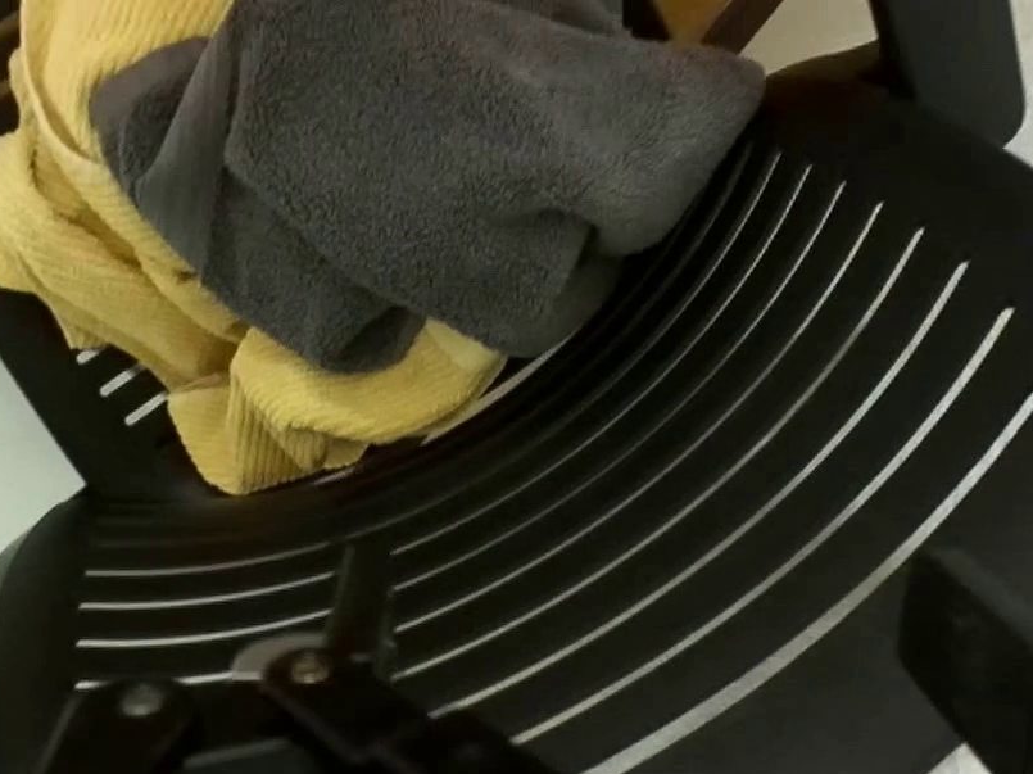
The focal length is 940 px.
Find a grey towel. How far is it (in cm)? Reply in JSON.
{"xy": [402, 162], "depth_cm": 42.5}
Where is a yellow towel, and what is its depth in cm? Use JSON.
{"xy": [276, 419], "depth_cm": 53.6}
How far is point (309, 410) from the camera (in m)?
0.53
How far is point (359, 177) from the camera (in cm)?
43.2
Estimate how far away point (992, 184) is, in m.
0.35
